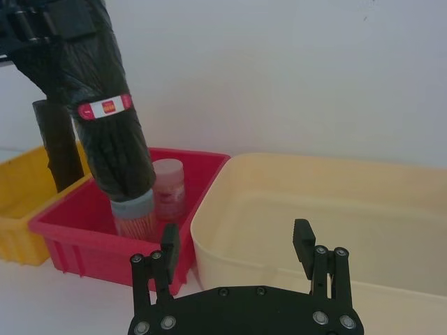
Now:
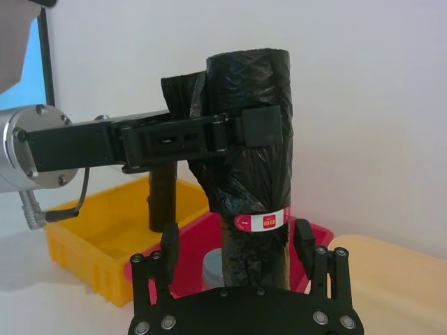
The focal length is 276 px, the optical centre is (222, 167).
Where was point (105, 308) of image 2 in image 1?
[22, 271]
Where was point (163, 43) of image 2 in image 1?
out of view
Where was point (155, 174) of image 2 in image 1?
[48, 135]
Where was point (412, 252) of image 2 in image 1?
[288, 156]
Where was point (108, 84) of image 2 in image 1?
out of view
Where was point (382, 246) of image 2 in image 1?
[267, 157]
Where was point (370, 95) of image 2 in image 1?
[237, 26]
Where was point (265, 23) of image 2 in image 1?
out of view
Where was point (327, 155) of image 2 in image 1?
[214, 89]
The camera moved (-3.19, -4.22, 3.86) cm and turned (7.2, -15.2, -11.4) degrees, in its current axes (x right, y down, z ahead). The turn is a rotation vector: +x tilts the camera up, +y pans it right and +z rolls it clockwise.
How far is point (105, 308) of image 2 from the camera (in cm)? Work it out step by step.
Match in image 1: (22, 271)
Lens distortion: small
Without the rotation = (22, 271) rotated by (-7.2, 15.2, 11.4) degrees = (94, 262)
Shift in y = 262 - 308 = -46 px
Pixels from centre = 262 - 167 = 95 px
Depth = (focal length × move down - pixels from centre × move ahead) / shift = (276 × (-4.22) - 95 × 3.86) / (-46) = (-1164.72 - 366.7) / (-46) = -1531.42 / (-46) = 33.3 cm
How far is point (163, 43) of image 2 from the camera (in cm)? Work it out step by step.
Match in image 1: out of view, so can't triangulate
Depth by eye ≈ 53.8 cm
